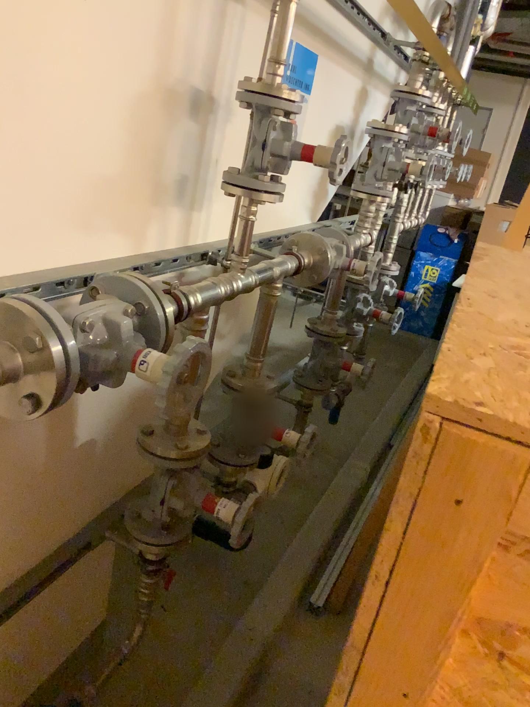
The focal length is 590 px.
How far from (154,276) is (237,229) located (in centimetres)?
42

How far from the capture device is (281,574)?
2.12 meters

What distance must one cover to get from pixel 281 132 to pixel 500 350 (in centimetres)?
81

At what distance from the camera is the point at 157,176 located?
1270 mm

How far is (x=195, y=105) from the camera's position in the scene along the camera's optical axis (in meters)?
1.32

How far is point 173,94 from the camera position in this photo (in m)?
1.22

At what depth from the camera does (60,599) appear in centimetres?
149

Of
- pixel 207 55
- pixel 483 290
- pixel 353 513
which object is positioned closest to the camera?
pixel 483 290

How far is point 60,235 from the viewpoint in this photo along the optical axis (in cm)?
105

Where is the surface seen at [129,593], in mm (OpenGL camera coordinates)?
(-359, -663, -1574)

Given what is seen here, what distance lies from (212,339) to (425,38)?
1.03 metres

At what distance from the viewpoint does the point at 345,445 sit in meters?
3.12

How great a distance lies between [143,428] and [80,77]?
0.79 meters

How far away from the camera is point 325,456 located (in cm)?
306

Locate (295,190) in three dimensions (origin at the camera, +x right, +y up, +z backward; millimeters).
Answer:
(113, 558, -2119)

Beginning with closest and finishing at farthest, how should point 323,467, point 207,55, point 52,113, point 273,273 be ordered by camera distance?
point 52,113
point 207,55
point 273,273
point 323,467

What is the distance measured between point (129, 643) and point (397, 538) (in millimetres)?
1328

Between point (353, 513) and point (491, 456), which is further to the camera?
point (353, 513)

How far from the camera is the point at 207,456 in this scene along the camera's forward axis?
1.66 metres

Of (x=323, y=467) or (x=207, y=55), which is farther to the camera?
(x=323, y=467)

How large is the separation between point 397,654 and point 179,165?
44.5 inches

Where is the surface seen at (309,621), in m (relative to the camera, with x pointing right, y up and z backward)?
(0.16, -0.97, -2.07)

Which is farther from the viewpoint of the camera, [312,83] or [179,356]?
[312,83]
